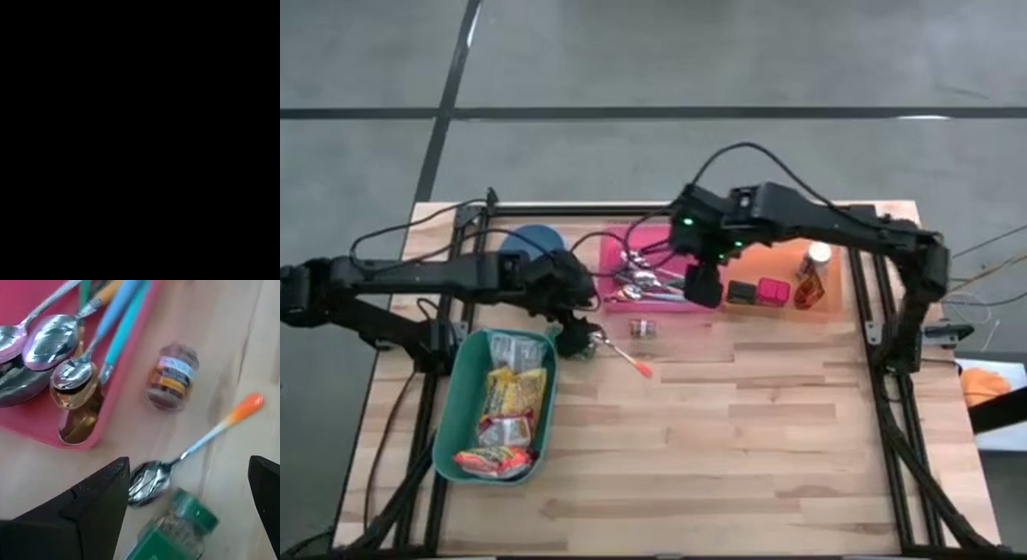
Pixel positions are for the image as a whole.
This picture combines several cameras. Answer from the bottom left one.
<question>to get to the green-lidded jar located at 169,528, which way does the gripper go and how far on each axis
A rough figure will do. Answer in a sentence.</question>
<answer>Travel 9 millimetres to the left, 81 millimetres down and 51 millimetres forward.</answer>
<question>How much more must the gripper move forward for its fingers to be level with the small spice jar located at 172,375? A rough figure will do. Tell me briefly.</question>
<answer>The small spice jar located at 172,375: 118 millimetres.</answer>
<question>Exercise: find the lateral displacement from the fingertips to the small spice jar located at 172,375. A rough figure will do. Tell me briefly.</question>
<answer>Should be 6 millimetres to the left.</answer>
